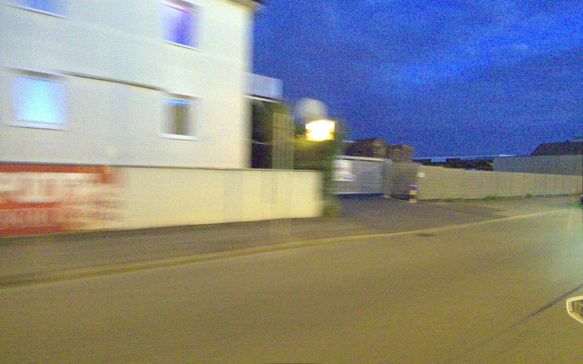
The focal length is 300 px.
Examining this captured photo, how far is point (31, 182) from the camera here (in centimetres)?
612

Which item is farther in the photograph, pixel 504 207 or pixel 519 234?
pixel 504 207

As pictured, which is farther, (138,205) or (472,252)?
(138,205)

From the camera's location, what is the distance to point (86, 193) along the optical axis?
666 cm

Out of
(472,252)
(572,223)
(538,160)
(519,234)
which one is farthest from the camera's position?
(538,160)

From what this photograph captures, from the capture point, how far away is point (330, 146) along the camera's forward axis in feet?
34.0

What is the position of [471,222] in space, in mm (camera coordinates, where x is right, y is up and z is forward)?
(6957, -1434, 11678)

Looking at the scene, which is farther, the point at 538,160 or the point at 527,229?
the point at 538,160

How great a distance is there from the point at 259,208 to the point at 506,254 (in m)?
6.30

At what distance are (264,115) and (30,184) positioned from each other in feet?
25.0

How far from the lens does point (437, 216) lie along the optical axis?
41.0ft

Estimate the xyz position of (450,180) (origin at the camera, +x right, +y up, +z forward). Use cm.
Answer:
(1000, 20, 1904)

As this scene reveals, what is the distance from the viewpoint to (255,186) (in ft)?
29.7

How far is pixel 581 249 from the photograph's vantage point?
714cm

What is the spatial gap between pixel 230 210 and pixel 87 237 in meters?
3.40

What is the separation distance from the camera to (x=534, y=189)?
27.1 metres

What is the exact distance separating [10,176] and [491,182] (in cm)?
2602

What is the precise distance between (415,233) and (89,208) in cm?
880

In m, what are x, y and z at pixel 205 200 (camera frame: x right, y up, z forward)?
(-2.42, -0.42, 8.21)

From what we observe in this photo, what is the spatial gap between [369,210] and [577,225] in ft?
24.5

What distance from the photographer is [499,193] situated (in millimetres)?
23085

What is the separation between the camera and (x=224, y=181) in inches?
334

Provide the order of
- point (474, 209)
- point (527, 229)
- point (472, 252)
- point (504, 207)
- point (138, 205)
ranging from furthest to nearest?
point (504, 207)
point (474, 209)
point (527, 229)
point (138, 205)
point (472, 252)
